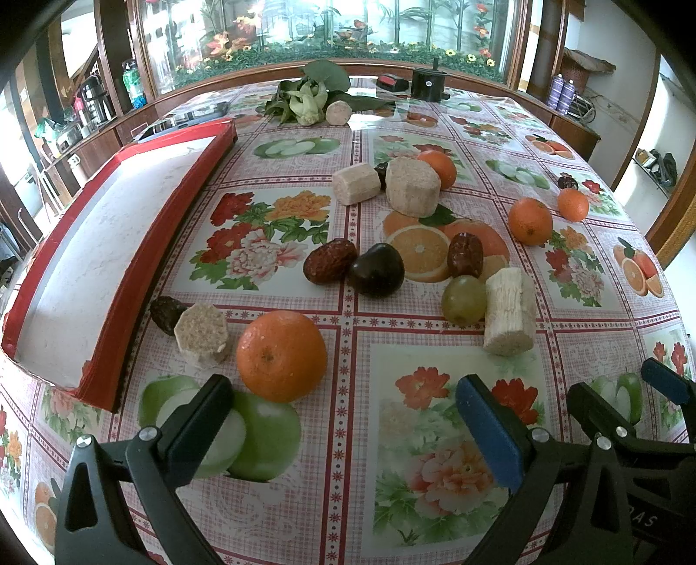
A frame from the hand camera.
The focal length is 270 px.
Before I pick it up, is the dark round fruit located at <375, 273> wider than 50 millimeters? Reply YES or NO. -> NO
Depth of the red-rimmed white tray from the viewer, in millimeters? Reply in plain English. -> 213 millimeters, roughly.
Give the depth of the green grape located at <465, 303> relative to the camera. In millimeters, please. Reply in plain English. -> Looks like 118 millimeters.
